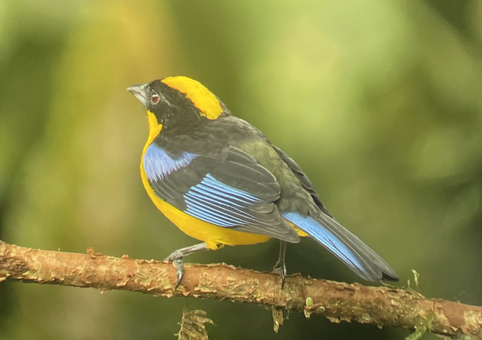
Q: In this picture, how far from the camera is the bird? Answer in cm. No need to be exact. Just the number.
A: 32
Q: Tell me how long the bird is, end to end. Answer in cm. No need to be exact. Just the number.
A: 16
